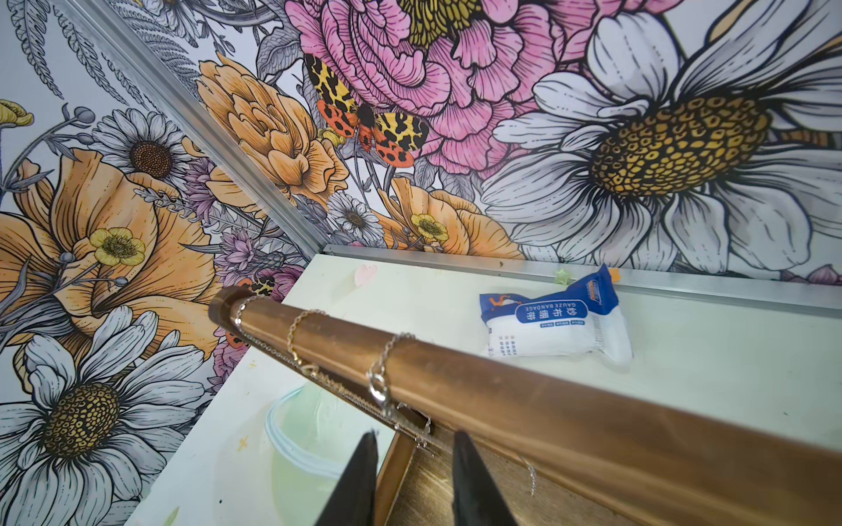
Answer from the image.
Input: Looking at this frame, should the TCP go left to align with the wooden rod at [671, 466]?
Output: nope
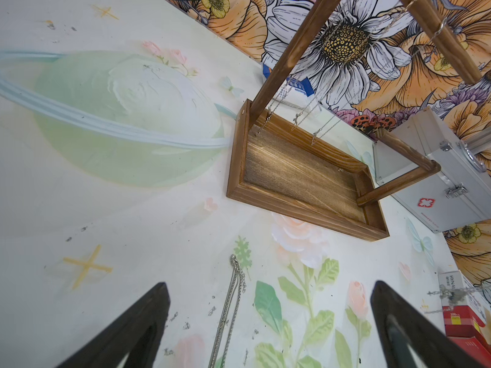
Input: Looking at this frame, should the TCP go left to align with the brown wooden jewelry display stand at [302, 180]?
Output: nope
